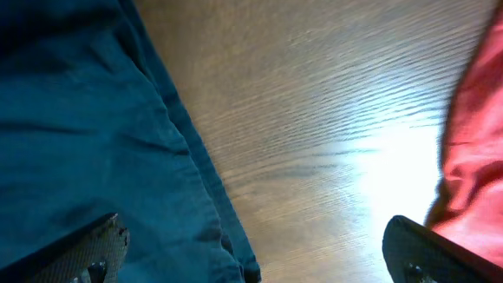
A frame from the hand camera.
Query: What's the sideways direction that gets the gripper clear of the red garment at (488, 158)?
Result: Left
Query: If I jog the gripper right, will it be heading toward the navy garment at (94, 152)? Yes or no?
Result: No
